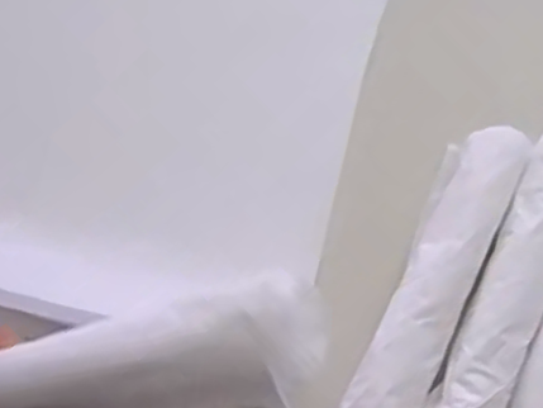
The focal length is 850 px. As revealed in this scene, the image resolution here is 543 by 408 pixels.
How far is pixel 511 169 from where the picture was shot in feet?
2.09

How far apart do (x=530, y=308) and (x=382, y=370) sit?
0.11 metres

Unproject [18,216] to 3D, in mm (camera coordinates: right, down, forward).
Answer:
(-231, 11, 786)

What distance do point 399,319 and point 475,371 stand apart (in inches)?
2.38

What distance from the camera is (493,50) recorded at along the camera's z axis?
2.705ft

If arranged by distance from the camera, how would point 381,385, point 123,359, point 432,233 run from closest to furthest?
1. point 123,359
2. point 381,385
3. point 432,233

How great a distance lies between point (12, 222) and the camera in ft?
2.56

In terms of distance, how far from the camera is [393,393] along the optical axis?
54.9 cm

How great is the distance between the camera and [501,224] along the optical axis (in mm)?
625

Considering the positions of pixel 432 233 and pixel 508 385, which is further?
pixel 432 233

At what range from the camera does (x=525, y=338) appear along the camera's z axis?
0.58 meters

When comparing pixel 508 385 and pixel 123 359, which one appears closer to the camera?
pixel 123 359

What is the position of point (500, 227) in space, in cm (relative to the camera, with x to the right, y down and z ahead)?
(16.9, 1.7, 62.5)

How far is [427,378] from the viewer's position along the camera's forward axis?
1.862 ft

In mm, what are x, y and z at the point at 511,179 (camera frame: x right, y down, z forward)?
(179, -18, 633)

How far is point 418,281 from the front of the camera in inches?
23.23

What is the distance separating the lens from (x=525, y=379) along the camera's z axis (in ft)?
1.87

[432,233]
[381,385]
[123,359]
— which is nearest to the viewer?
[123,359]

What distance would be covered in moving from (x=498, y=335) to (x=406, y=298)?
6.6 centimetres

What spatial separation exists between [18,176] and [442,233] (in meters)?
0.40

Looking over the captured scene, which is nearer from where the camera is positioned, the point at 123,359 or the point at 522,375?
the point at 123,359

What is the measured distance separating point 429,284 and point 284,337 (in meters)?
0.24

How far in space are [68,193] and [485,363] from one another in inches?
16.92
